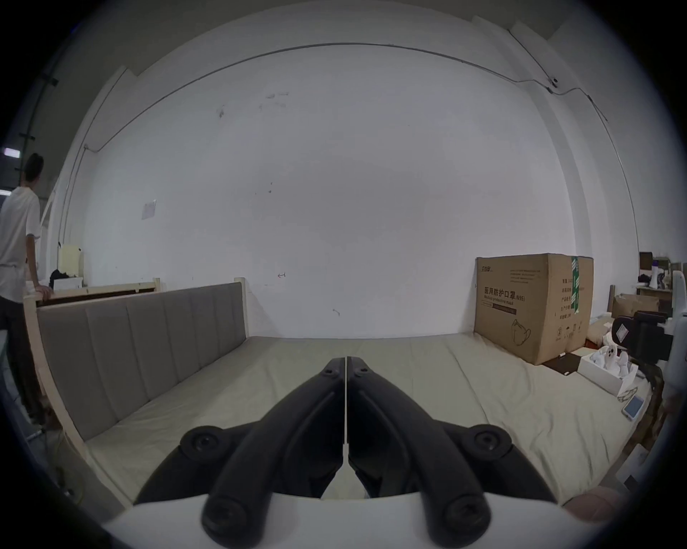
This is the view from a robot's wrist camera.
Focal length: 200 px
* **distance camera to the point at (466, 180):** 1.135 m
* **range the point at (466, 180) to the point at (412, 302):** 0.921 m
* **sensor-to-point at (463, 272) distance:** 1.168 m
